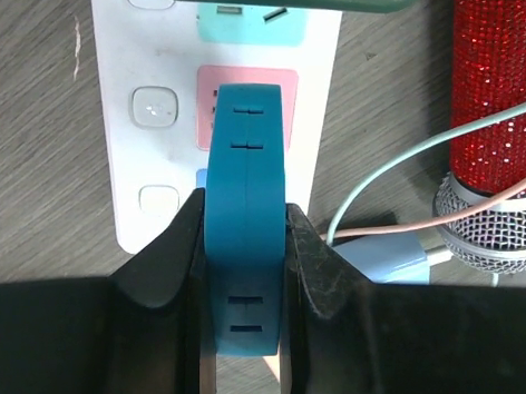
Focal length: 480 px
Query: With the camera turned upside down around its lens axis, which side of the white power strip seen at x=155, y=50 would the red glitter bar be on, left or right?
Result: left
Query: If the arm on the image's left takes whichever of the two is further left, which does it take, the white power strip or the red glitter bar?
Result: the white power strip
